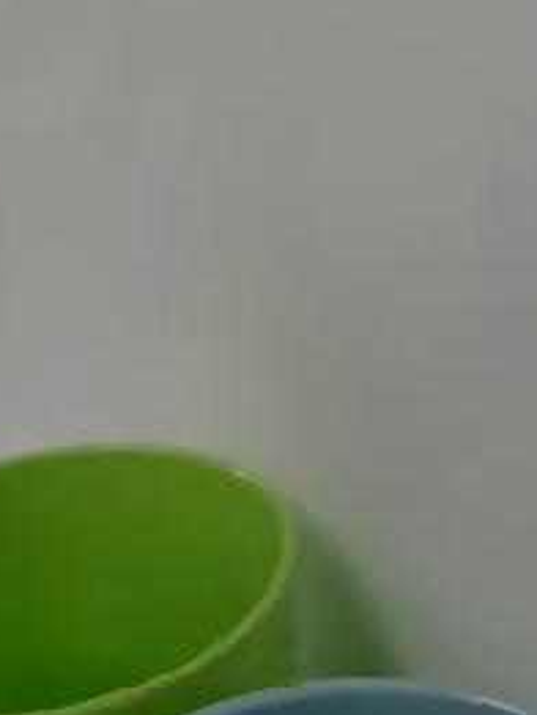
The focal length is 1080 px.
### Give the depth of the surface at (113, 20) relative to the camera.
around 0.431m

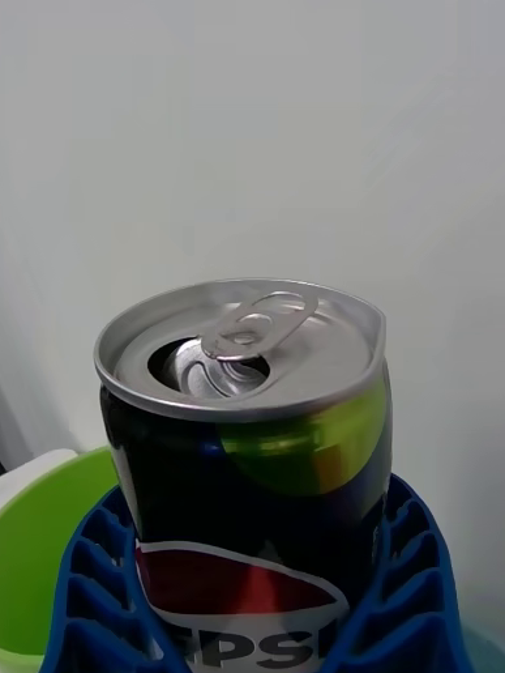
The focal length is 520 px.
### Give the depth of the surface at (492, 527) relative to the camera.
around 0.207m

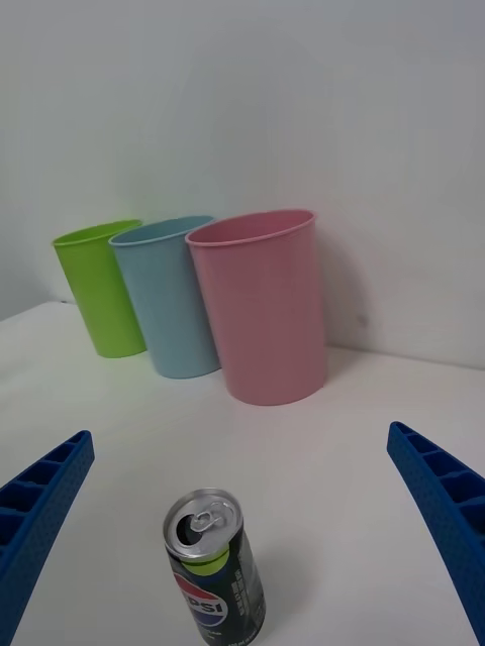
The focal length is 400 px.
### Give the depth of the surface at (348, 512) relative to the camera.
around 0.356m

